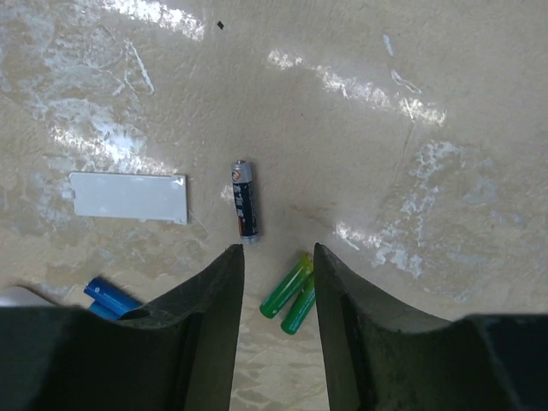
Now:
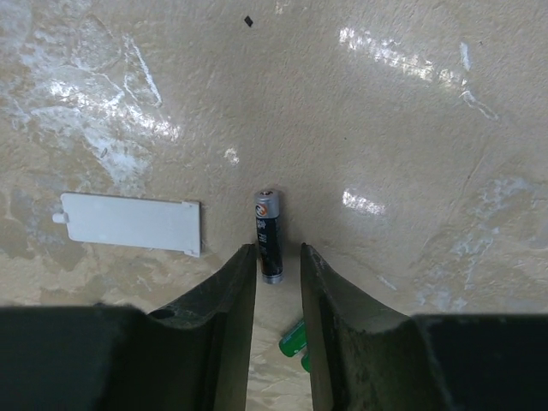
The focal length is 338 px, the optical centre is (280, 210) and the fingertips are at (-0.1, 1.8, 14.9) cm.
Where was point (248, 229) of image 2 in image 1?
[227, 196]
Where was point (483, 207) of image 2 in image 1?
[422, 169]
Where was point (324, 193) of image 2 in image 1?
[289, 162]
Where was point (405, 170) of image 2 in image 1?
[353, 139]
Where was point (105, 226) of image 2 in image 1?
[106, 201]
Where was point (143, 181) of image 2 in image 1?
[138, 159]
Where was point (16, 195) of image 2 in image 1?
[31, 177]
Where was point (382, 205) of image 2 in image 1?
[338, 170]
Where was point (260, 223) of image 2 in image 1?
[236, 187]
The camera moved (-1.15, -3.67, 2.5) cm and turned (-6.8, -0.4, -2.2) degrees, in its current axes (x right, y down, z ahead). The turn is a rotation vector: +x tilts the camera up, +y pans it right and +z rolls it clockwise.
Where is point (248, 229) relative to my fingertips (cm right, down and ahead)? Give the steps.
In image 1: (227, 196)
Lens distortion: small
Corrected for the turn = (227, 196) rotated by (6.8, 0.4, 2.2) degrees = (230, 153)
Disparity in y = 153 - 229 = -76 px
Pixels from centre = 153 - 210 = -57 px
Depth = (focal length * move down - pixels from centre * move ahead) / disparity = (338 * (-3.67) - (-57) * 2.5) / (-76) = (-1240.46 - (-142.5)) / (-76) = -1097.96 / (-76) = 14.4 cm
Right of the camera = (x - centre x) * depth / focal length = (248 - 280) * 14.4 / 338 = -1.4 cm
Down from the camera = (y - centre y) * depth / focal length = (229 - 210) * 14.4 / 338 = 0.8 cm
From the fingertips = (right, down, depth) - fingertips = (-1.4, 0.8, 14.4) - (-0.1, 1.8, 14.9) = (-1.3, -1.0, -0.5) cm
Is that point where the fingertips would close? yes
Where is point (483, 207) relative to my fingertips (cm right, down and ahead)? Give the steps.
In image 1: (422, 169)
Lens distortion: small
Corrected for the turn = (422, 169) rotated by (6.8, 0.4, 2.2) degrees = (430, 133)
Disparity in y = 133 - 207 = -74 px
Pixels from centre = 133 - 210 = -77 px
Depth = (focal length * move down - pixels from centre * move ahead) / disparity = (338 * (-3.67) - (-77) * 2.5) / (-74) = (-1240.46 - (-192.5)) / (-74) = -1047.96 / (-74) = 14.2 cm
Right of the camera = (x - centre x) * depth / focal length = (483 - 280) * 14.2 / 338 = 8.5 cm
Down from the camera = (y - centre y) * depth / focal length = (207 - 210) * 14.2 / 338 = -0.1 cm
From the fingertips = (right, down, depth) - fingertips = (8.5, -0.1, 14.2) - (-0.1, 1.8, 14.9) = (8.6, -1.9, -0.7) cm
Is that point where the fingertips would close? no
